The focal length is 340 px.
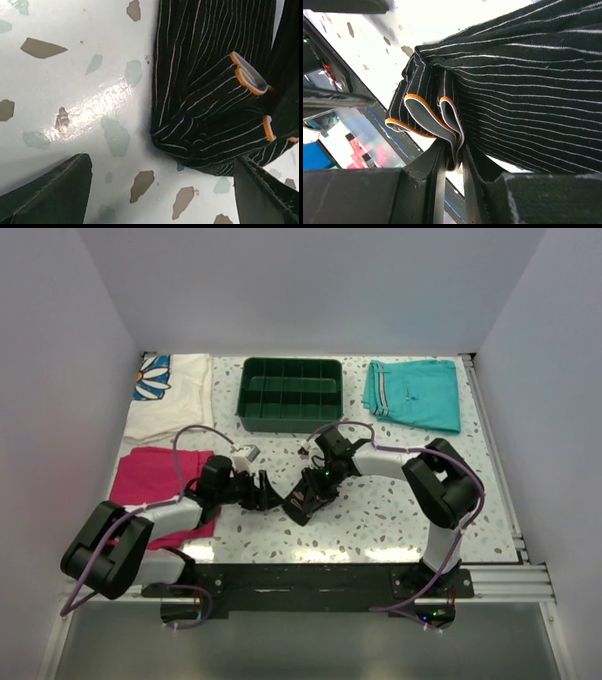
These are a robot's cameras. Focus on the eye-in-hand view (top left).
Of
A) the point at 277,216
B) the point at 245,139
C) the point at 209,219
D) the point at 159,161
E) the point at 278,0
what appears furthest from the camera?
the point at 278,0

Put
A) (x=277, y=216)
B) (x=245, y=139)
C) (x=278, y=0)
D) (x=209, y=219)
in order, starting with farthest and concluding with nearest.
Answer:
(x=278, y=0), (x=209, y=219), (x=245, y=139), (x=277, y=216)

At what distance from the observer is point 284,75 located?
0.17m

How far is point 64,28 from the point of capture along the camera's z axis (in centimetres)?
15.1

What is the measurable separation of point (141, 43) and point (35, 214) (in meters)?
0.10

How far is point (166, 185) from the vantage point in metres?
0.18

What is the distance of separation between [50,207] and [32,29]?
0.251 ft

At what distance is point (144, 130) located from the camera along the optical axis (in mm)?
176

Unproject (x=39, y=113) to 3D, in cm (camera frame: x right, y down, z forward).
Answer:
(-4.5, 0.1, 14.6)

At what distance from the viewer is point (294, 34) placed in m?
0.17

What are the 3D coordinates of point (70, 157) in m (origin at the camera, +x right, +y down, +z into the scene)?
(-0.034, 0.020, 0.154)

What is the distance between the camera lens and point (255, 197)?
0.345ft

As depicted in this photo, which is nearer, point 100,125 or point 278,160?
point 100,125

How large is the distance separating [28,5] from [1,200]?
8.2 cm

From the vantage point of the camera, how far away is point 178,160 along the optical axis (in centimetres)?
18.3

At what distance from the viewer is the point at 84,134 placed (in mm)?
157

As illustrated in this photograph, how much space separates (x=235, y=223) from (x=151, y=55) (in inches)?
4.86

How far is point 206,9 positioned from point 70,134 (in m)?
0.10

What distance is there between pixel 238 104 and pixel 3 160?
0.10 metres

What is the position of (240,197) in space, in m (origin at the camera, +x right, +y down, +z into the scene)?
(0.036, 0.033, 0.131)

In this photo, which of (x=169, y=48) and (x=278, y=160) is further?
(x=278, y=160)

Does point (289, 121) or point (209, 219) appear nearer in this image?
point (289, 121)

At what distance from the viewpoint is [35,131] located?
0.14 m
